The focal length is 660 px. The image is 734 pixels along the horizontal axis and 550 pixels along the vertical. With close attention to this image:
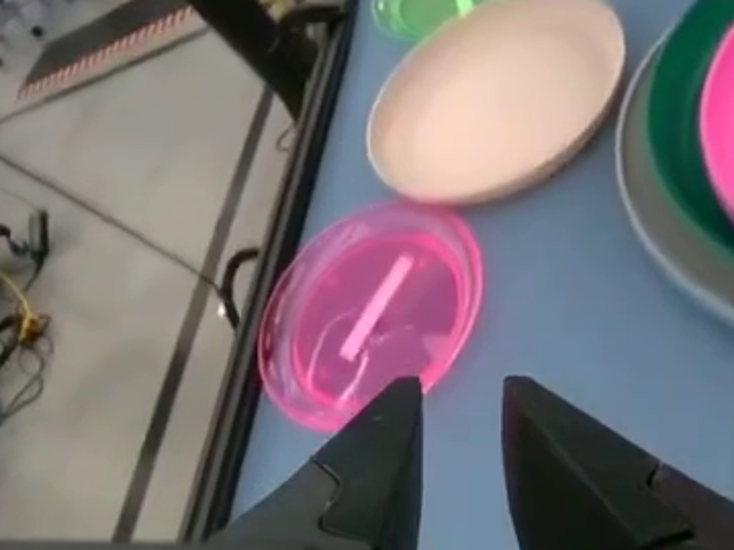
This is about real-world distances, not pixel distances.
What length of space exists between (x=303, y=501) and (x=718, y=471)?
253mm

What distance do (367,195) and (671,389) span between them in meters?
0.259

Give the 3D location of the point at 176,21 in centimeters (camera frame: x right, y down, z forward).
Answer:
(-87.3, -116.9, 314.9)

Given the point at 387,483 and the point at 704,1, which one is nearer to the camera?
the point at 387,483

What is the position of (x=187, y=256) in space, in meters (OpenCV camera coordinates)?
(-0.569, -0.057, 2.150)

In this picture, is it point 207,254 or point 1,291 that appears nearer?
point 207,254

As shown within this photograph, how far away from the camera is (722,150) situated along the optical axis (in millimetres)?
292

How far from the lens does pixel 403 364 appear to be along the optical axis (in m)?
0.381

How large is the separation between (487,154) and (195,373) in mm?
1546

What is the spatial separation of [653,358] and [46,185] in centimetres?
315.8

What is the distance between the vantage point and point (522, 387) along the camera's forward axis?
0.329 feet

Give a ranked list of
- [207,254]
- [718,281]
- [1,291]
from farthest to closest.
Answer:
1. [1,291]
2. [207,254]
3. [718,281]

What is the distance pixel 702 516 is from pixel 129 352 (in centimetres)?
214.6

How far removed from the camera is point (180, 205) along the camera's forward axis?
7.651 feet

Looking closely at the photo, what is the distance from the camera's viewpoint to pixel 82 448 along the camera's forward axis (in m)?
1.930

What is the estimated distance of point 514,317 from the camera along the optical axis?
35.8cm

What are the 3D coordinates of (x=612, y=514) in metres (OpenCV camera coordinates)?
(0.025, 0.024, 0.064)

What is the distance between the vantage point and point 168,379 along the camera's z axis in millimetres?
1892

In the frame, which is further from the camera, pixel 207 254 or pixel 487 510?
pixel 207 254

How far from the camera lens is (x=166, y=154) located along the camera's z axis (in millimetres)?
2584

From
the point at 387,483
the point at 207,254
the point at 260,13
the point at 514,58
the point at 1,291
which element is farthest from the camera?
the point at 1,291

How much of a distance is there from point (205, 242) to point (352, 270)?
177.0 centimetres

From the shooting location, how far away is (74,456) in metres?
1.936
